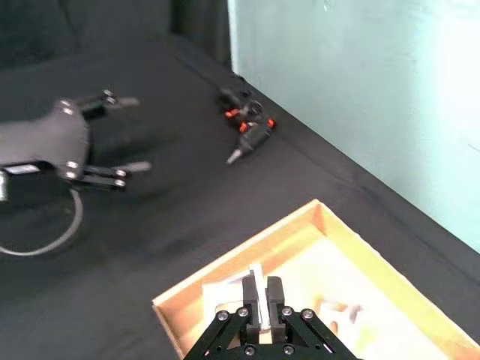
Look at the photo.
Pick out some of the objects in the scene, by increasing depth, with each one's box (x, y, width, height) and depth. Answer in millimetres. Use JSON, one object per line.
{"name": "wooden box", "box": [153, 200, 327, 160], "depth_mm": 328}
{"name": "black orange power tool", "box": [220, 88, 57, 76], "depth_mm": 446}

